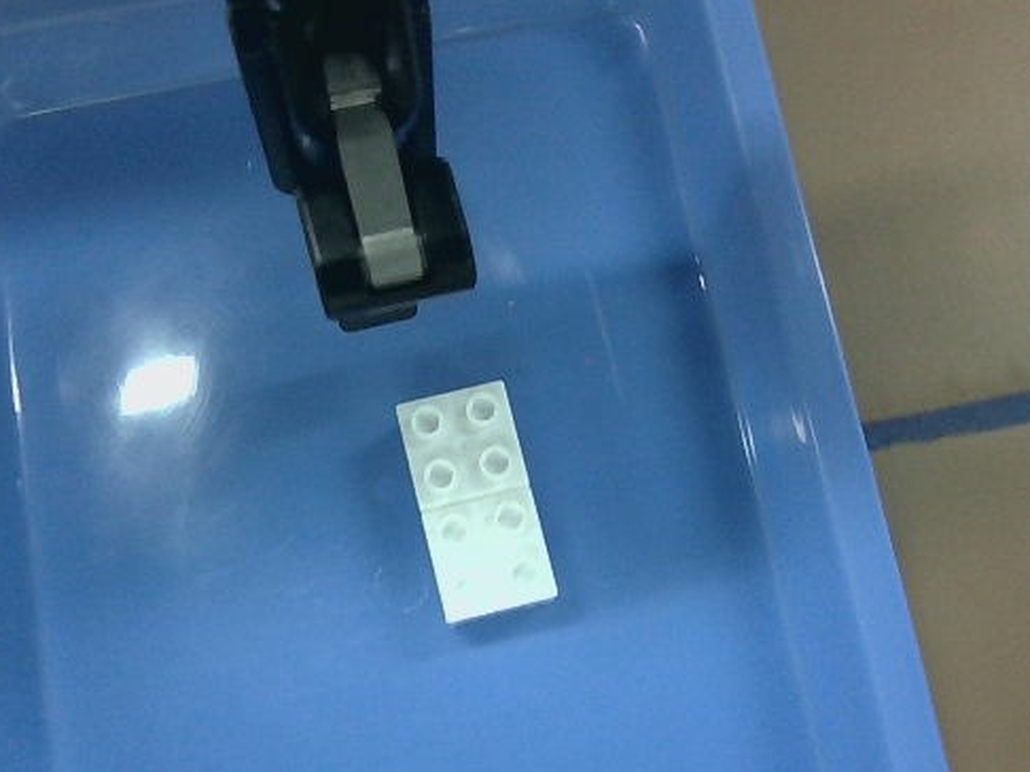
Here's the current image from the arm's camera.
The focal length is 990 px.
Estimate the camera's range to the white block at [480, 520]. Give it in inches. Round it. Digits only.

11

